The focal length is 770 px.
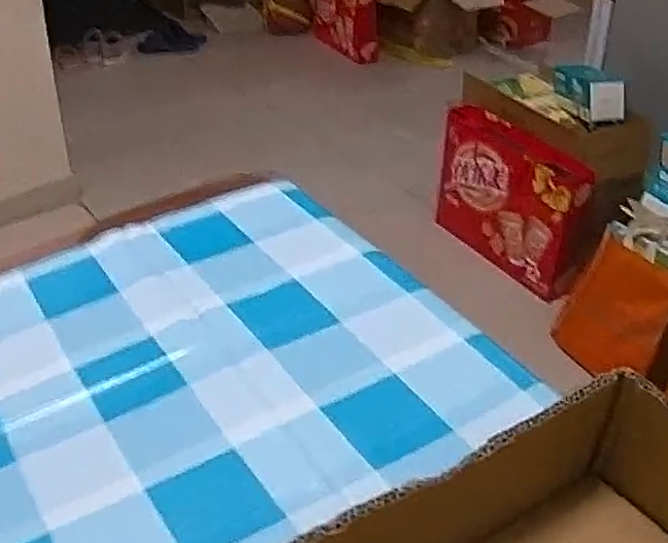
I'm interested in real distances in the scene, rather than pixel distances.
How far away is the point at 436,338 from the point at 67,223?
5.672ft

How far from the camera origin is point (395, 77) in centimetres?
287.9

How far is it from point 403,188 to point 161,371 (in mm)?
1764

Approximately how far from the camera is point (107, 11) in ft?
11.507

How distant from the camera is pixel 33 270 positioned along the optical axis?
53.7 centimetres

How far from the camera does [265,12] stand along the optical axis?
338.7cm

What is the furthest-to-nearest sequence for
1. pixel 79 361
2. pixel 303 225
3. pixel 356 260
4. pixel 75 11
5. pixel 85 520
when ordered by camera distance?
pixel 75 11
pixel 303 225
pixel 356 260
pixel 79 361
pixel 85 520

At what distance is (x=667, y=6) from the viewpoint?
1.829 metres

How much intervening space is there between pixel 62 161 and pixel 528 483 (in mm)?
1944

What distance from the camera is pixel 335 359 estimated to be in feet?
1.515

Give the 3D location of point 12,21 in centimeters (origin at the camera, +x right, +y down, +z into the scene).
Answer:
(-80.4, -66.4, 177.5)

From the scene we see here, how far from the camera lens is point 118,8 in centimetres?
355.1

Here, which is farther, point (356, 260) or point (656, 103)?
point (656, 103)

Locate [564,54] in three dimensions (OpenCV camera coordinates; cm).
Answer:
(99.0, -97.2, 316.8)

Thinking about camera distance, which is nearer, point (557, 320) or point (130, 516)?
point (130, 516)

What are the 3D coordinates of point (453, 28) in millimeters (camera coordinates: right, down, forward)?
(478, -1003, 3014)

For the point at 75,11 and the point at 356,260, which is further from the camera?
the point at 75,11

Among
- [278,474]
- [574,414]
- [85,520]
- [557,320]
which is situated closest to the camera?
[574,414]

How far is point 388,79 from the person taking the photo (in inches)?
112.41

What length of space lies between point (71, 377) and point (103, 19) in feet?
11.128

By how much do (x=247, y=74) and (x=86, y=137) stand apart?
2.374ft

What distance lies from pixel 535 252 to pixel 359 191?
0.593 m

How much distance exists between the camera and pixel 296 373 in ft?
1.475
